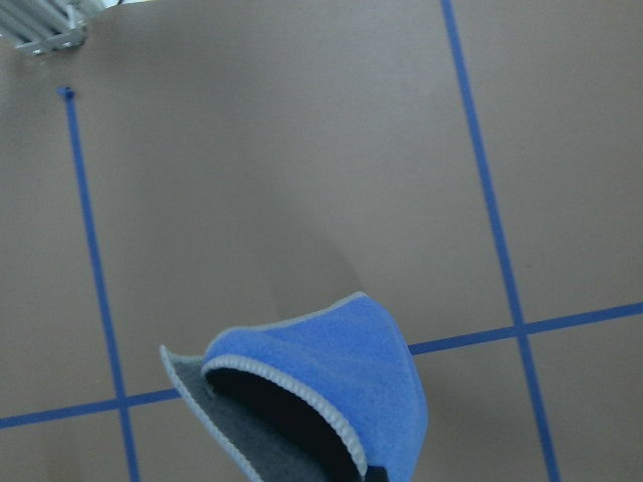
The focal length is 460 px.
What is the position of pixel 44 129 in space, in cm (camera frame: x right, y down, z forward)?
(-29.2, -11.6, 48.7)

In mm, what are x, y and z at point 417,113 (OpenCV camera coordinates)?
(93, -124, 456)

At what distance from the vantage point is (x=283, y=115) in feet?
1.533

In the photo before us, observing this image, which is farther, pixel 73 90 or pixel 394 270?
pixel 73 90

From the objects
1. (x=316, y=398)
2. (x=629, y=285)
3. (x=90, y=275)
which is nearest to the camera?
(x=316, y=398)

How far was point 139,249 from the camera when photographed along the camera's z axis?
18.51 inches

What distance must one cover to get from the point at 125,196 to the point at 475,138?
0.355m

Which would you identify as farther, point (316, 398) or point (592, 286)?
point (592, 286)

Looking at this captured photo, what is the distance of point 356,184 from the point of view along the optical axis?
17.98 inches

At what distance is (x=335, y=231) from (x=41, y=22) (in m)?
0.346

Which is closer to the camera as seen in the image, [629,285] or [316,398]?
[316,398]

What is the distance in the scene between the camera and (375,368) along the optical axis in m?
0.214

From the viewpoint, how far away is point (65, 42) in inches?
18.78

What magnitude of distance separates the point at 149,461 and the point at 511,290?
38.8cm

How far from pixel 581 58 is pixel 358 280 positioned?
0.304 metres

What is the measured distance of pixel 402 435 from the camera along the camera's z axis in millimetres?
190

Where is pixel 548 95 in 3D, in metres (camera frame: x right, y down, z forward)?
(0.217, -0.139, 0.447)

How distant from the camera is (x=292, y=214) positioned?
460 mm

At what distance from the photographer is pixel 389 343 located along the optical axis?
24.7cm

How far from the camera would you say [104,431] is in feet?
1.510

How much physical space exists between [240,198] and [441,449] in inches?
12.11

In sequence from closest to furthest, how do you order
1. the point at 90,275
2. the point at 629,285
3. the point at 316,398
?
the point at 316,398 → the point at 629,285 → the point at 90,275

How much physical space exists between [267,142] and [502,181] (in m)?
0.233
